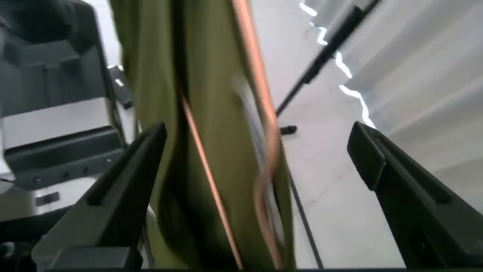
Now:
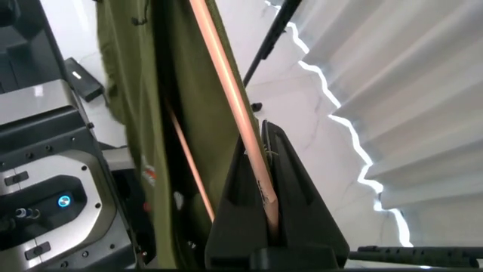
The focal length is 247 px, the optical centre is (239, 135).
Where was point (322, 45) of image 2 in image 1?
[367, 71]
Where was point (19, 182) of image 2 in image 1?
[49, 203]
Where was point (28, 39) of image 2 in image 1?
[80, 54]
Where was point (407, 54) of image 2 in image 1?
[468, 89]
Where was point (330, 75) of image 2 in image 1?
[373, 103]
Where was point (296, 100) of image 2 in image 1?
[334, 126]
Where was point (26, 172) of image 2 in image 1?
[57, 193]
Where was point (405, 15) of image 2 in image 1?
[470, 47]
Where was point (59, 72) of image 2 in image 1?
[104, 90]
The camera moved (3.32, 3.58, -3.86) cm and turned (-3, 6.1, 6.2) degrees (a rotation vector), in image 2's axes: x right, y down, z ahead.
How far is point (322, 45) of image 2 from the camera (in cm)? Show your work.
In image 1: (367, 71)
Lens distortion: small
Without the rotation = (367, 71) rotated by (3, -6.1, -6.2) degrees = (329, 49)
Shift in x = 329 − 322 = 7 px, too small to triangulate
Estimated depth ≈ 146.2 cm
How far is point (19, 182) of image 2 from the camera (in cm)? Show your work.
In image 1: (49, 203)
Lens distortion: small
Without the rotation = (49, 203) rotated by (3, -6.1, -6.2) degrees = (16, 218)
Shift in y = 218 − 182 = 36 px
Pixels from centre = 218 − 135 = 83 px
Depth = (focal length × move down − pixels from centre × move ahead) ÷ shift = (247 × 3.58 − 83 × (-3.86)) ÷ 36 = (884.26 − (-320.38)) ÷ 36 = 1204.64 ÷ 36 = 33.5 cm
